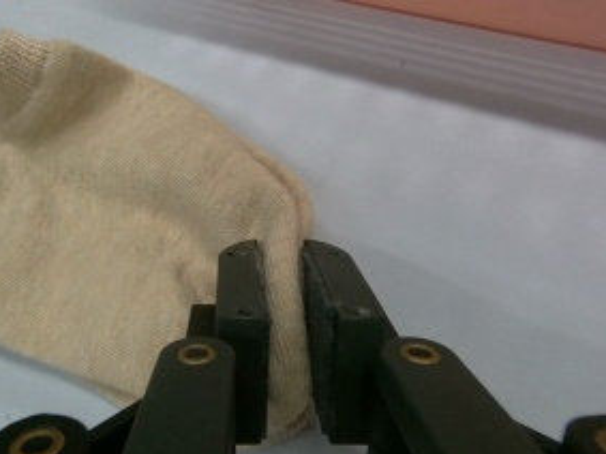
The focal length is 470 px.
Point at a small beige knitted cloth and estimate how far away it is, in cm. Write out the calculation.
Position in the image: (37, 193)
Endpoints: (25, 353), (150, 79)
Size in the image = √((150 - 25)² + (353 - 79)²) = 301 px
True size ≈ 7.6 cm
Distance from the camera = focal length · true size / size in the image = 470 · 7.6 / 301 = 11.9 cm
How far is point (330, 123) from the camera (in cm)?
13.4
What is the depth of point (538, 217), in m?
0.11
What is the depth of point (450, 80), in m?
0.13
